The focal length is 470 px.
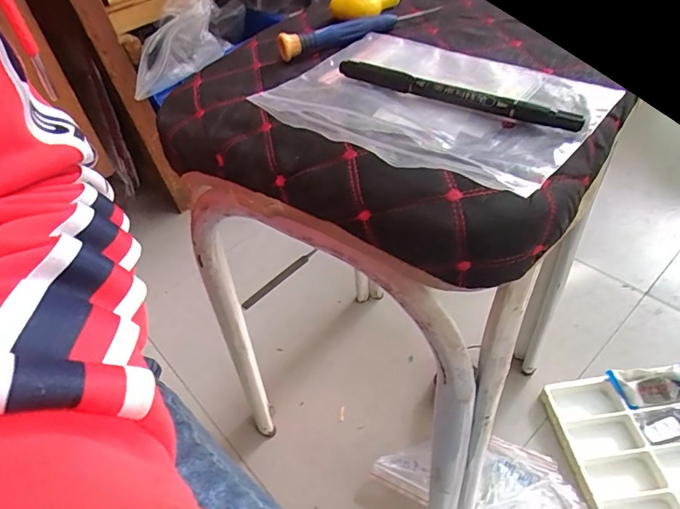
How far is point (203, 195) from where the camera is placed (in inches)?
12.90

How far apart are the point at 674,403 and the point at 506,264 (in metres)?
0.518

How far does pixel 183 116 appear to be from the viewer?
11.77 inches

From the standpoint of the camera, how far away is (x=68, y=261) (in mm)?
173

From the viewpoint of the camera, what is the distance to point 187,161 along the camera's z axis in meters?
0.301

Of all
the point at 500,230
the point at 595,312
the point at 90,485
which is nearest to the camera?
the point at 90,485

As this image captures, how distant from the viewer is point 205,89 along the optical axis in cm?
31.2

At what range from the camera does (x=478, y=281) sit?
0.237m

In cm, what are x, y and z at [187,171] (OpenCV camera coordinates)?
(-10.0, -5.5, 30.9)

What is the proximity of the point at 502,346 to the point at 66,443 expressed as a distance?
23.1cm

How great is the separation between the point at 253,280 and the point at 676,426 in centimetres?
69.6

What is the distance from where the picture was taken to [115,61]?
75.7cm

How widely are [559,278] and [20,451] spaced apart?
0.526 m

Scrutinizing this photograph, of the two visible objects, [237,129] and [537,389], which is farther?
[537,389]

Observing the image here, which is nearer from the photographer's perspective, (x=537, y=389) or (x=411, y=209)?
(x=411, y=209)

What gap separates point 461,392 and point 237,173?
193 millimetres

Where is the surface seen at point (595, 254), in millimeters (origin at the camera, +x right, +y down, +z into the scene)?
(434, -1, 801)

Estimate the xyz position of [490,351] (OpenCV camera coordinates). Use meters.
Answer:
(0.089, 0.058, 0.281)

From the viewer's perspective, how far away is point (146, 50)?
750 millimetres

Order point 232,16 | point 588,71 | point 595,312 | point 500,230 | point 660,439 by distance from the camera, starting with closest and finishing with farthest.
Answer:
point 500,230 < point 588,71 < point 660,439 < point 595,312 < point 232,16

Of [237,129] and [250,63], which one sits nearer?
[237,129]

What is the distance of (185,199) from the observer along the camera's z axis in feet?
2.965

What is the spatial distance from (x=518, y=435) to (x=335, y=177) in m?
0.507
